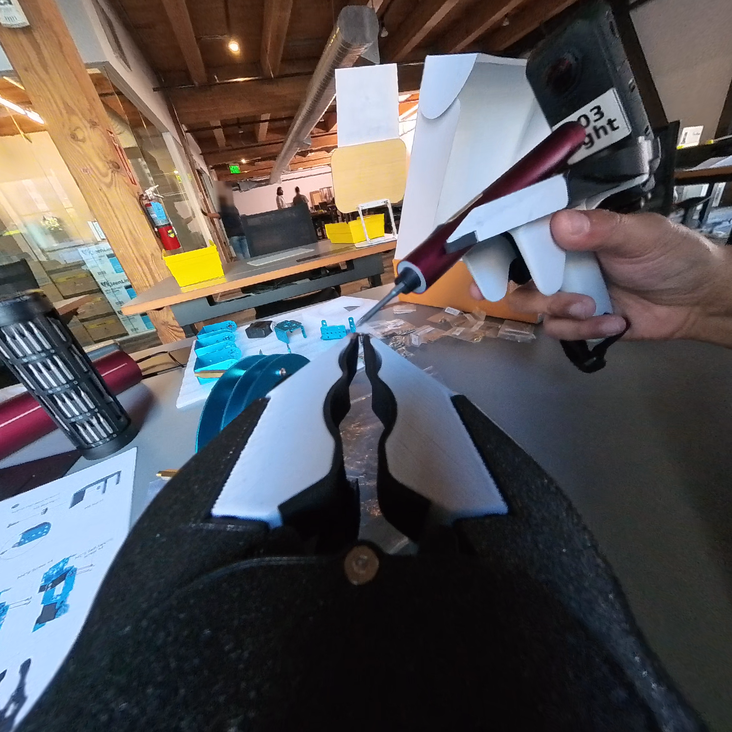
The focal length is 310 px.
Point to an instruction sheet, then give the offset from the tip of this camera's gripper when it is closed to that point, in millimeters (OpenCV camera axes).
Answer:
[59, 535], offset (-258, 157, 106)

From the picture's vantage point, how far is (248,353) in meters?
0.53

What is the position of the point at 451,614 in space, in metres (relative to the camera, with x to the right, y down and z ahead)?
(0.013, 0.037, 0.046)

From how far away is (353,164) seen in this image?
1229mm

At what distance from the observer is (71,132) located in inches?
72.24

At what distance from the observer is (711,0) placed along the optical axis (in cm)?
402.5

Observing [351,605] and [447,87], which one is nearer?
[351,605]

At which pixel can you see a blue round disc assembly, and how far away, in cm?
(237, 384), 18.4 cm

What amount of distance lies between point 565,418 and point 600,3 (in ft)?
0.89

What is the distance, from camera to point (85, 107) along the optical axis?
181.3cm

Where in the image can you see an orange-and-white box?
(455, 178)

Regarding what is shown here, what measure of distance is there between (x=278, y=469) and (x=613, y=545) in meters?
0.21

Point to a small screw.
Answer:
[359,336]

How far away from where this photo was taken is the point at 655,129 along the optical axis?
1.55 meters

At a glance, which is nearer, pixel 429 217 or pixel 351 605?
pixel 351 605

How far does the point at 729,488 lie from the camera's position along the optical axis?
19.4cm

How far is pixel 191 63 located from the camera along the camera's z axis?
15.160 feet

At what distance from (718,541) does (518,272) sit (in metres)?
0.19

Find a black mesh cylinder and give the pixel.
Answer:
(59,376)

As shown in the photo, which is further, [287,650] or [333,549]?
[333,549]

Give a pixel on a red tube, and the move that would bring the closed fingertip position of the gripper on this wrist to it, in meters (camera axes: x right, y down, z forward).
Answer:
[114, 368], offset (-0.382, 0.018, 0.315)

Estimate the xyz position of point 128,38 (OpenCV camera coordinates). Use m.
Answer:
(-3.060, -4.219, 3.959)

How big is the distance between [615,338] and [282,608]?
0.837 ft
